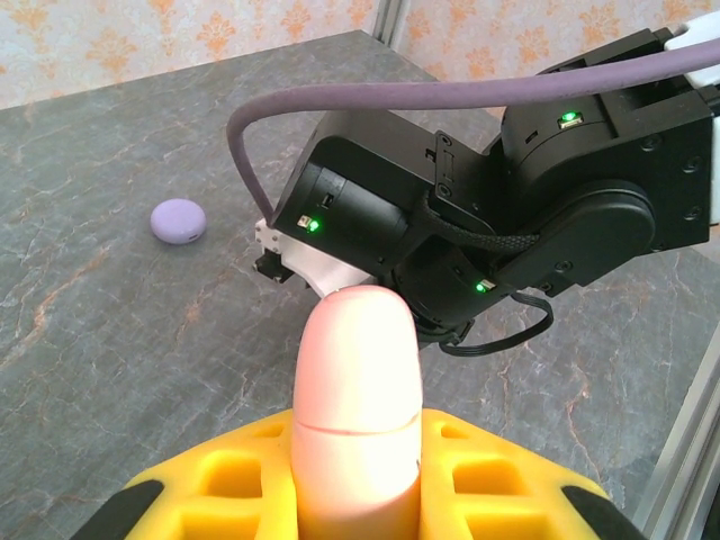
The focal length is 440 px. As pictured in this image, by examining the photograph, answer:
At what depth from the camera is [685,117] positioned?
0.135 meters

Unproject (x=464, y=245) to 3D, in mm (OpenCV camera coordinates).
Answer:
(50, -11, 200)

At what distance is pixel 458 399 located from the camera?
0.376 metres

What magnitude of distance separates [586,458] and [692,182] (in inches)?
11.74

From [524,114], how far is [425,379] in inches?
10.06

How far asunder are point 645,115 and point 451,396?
0.281 m

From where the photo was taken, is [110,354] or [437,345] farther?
[437,345]

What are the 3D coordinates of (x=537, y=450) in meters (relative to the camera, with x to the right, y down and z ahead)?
(0.150, 0.148, 0.362)

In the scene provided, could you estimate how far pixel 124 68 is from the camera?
1.809 ft

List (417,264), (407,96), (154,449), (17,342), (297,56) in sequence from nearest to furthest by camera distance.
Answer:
(407,96) → (417,264) → (154,449) → (17,342) → (297,56)

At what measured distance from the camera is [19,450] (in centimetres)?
28.6

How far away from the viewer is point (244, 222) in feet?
1.480

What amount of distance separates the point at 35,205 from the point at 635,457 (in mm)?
585

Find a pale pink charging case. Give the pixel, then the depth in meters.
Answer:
[358,384], 0.064 meters

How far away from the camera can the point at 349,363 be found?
6.5cm

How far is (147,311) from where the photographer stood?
0.367 metres

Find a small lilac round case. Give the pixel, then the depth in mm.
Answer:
[178, 221], 410 mm

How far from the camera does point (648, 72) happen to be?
4.82 inches
